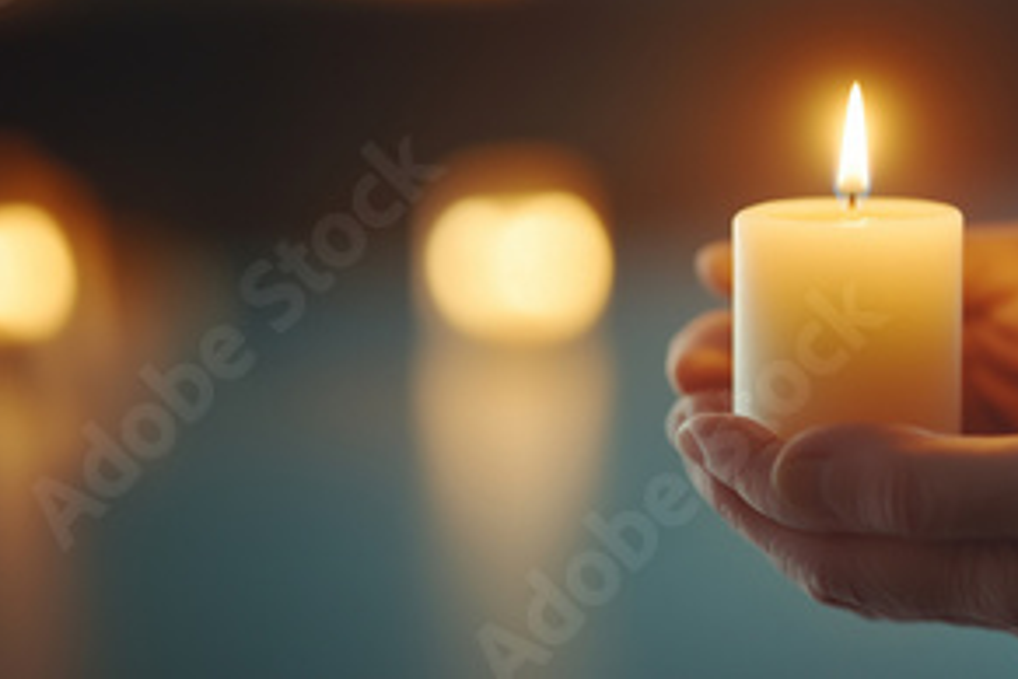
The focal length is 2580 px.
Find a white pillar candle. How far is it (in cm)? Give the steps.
Location: (848, 306)
Edges: (841, 421), (858, 89)
Apparent size = √((858 - 841)² + (421 - 89)²) = 332 px
Real size ≈ 8.4 cm
Depth = focal length · real size / apparent size = 2580 · 8.4 / 332 = 65.3 cm
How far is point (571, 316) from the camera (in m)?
0.82
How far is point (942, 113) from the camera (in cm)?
81.1
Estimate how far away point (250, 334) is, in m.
0.81
